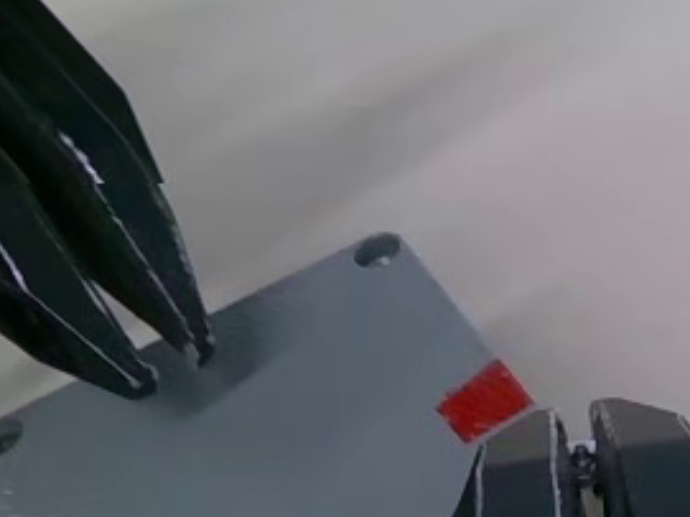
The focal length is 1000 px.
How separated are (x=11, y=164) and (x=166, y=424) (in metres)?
0.042

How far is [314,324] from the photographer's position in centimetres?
14.9

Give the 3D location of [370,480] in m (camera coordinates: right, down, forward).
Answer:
(0.003, 0.027, 0.121)

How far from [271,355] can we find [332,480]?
1.15 inches

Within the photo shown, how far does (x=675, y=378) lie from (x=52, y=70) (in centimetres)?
11.7

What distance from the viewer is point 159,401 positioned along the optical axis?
0.479 ft

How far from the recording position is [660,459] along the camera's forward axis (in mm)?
79

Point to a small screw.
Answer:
(584, 472)

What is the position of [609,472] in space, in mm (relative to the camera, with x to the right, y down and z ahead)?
(23, 18, 82)

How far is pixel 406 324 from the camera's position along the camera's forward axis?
0.465ft

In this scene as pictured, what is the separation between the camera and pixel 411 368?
0.134 m

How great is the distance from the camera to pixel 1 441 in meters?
0.145

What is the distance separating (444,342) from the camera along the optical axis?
0.137 m

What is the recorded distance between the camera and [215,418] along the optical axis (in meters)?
0.141
